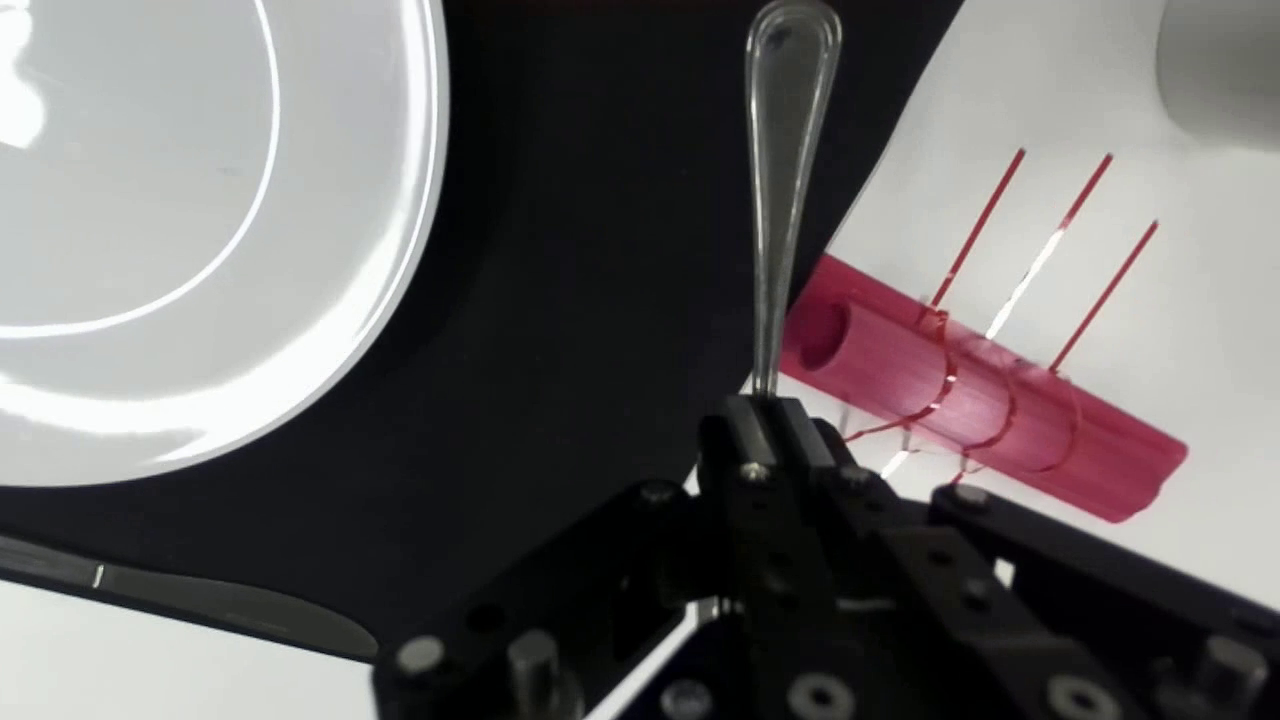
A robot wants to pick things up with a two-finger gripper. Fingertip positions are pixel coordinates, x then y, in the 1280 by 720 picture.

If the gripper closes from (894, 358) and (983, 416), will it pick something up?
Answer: No

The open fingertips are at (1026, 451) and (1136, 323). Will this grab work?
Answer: No

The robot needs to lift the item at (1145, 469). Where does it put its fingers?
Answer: [[951, 471], [1050, 346]]

